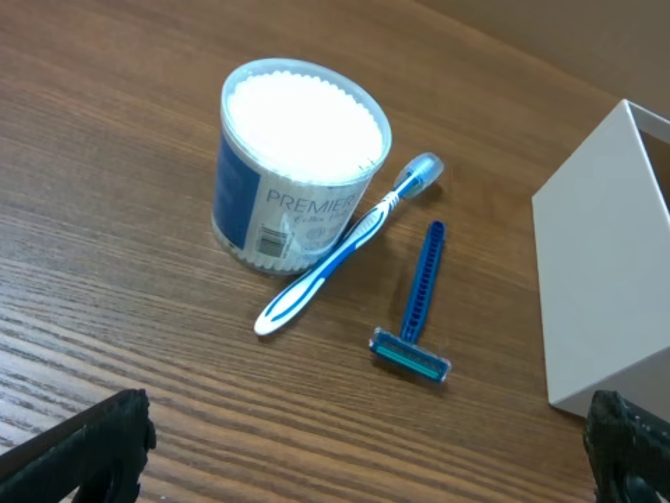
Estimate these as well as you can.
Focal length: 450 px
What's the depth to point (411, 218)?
I'd say 30.9 centimetres.

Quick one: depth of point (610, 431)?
Around 8.2 centimetres.

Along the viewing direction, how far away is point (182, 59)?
Point (182, 59) sits about 33.5 centimetres away.

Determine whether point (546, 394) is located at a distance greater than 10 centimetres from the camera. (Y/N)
Y

